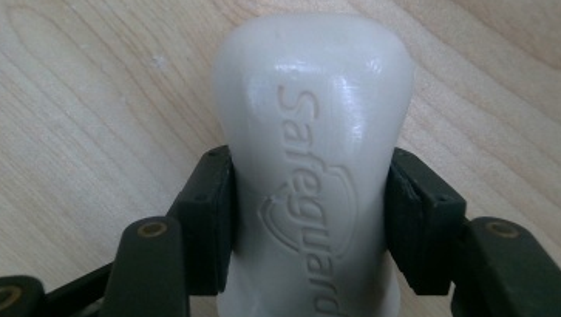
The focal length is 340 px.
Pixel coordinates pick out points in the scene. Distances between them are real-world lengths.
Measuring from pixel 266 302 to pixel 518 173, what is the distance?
90 millimetres

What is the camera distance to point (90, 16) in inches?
3.94

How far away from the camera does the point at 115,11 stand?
0.100m

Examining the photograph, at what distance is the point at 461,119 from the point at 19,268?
153mm

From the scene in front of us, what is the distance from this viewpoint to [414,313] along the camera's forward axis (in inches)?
4.50

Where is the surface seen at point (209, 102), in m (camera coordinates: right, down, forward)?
(-0.022, -0.017, 0.104)

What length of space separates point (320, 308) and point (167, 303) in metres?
0.035

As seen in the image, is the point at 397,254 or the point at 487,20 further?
the point at 487,20

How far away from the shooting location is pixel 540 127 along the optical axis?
0.105 meters

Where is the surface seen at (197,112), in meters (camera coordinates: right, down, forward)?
(-0.026, -0.014, 0.105)

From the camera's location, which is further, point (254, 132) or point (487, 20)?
point (487, 20)

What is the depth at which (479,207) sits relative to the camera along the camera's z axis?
4.29 inches

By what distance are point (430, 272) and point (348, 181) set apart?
2.7 cm

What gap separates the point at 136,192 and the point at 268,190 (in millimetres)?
60

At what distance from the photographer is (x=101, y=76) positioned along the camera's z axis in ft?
0.338

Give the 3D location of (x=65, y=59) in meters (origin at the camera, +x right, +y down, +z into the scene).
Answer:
(-0.066, -0.030, 0.102)

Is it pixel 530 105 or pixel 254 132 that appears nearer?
pixel 254 132

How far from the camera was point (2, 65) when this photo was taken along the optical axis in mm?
103

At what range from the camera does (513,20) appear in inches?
3.92

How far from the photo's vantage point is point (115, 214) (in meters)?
0.110
